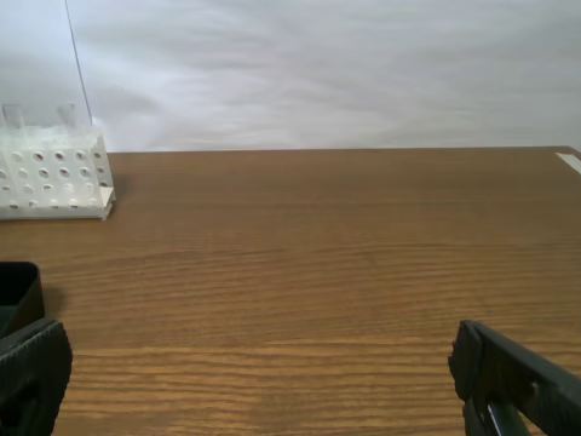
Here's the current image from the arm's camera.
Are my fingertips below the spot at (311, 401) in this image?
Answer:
No.
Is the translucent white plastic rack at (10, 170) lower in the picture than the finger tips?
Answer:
No.
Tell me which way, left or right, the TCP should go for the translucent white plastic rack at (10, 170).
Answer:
Left, I think.
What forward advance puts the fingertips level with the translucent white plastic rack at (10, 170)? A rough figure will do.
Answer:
Approximately 294mm.
